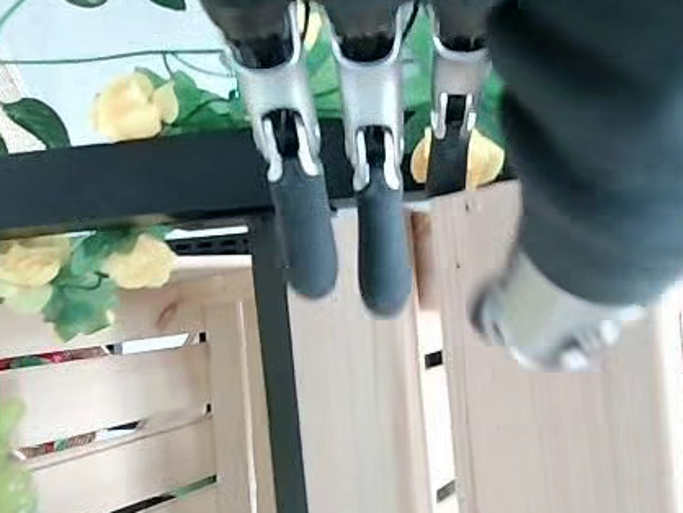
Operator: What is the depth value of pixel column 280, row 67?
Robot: 4.9 inches.
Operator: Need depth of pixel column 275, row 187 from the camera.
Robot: 5.7 inches.
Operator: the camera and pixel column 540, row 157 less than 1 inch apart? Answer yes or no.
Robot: No.
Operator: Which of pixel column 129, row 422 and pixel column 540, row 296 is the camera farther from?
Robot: Pixel column 129, row 422.
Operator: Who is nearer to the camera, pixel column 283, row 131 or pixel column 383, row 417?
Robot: Pixel column 283, row 131.
